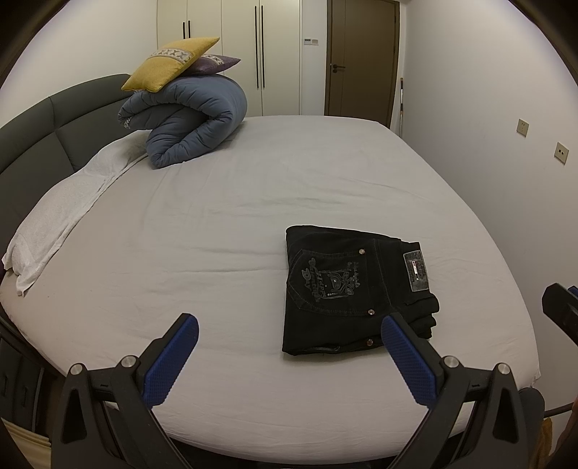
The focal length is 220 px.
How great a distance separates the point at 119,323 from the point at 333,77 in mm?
3223

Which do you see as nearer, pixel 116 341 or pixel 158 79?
pixel 116 341

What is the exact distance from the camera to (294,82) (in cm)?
215.9

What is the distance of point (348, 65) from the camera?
2130 millimetres

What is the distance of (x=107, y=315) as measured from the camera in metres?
0.351

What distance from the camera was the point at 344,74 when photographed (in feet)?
7.297

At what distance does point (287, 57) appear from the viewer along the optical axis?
1.917 meters

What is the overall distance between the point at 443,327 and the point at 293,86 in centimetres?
283.8

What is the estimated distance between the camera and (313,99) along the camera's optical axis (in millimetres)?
2479

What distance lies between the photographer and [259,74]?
2.030 metres

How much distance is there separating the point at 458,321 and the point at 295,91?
2832mm

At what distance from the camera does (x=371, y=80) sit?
7.464 feet

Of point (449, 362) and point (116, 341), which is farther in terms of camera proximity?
point (116, 341)

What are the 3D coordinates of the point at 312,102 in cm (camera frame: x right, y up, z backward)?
(35.2, 193.2, -251.0)

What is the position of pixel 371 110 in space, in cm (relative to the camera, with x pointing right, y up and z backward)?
(122.5, 197.6, -259.8)

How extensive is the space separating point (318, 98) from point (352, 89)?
1.665ft
